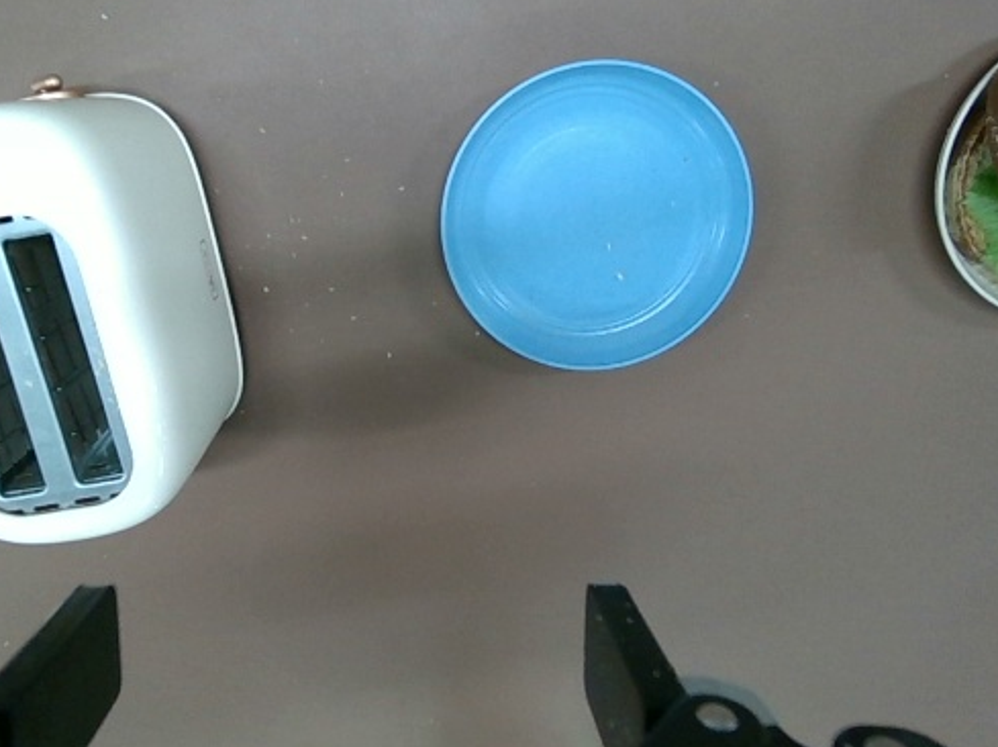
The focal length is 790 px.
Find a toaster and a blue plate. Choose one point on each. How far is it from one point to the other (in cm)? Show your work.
Toaster: at (47, 339), depth: about 40.1 cm
Blue plate: at (596, 215), depth: about 52.1 cm
Difference in the image plane: about 31.7 cm
Depth difference = 52.1 - 40.1 = 12.0 cm
Straight-line distance = sqrt(difference in the image plane^2 + depth difference^2) = sqrt(31.7^2 + 12.0^2) = 33.9 cm
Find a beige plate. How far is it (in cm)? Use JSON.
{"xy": [950, 215], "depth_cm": 51.0}
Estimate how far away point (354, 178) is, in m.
0.519
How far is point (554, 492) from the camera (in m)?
0.578
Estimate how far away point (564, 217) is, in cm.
52.1
